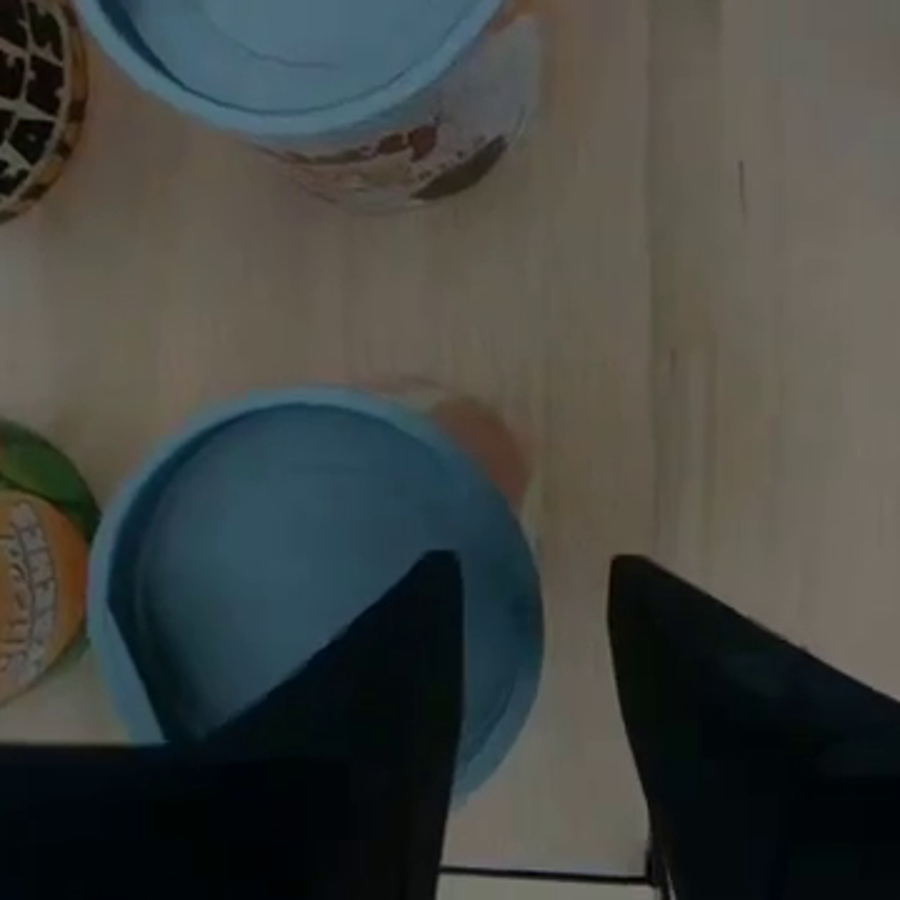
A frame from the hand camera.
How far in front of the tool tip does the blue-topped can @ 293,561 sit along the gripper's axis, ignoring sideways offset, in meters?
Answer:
About 0.016m along the axis.
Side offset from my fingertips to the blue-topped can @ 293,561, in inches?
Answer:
My estimate is 1.5in left.
